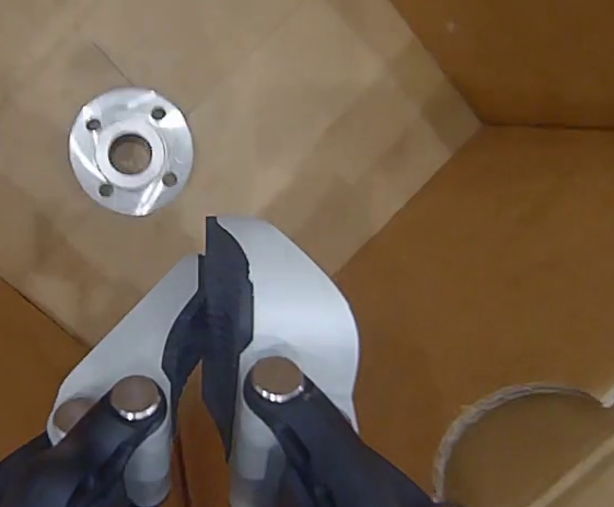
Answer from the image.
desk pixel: not in view
pixel (x=471, y=184) depth (from camera): 255mm
pixel (x=298, y=367) observed depth: 89mm
can see the round metal flange: true
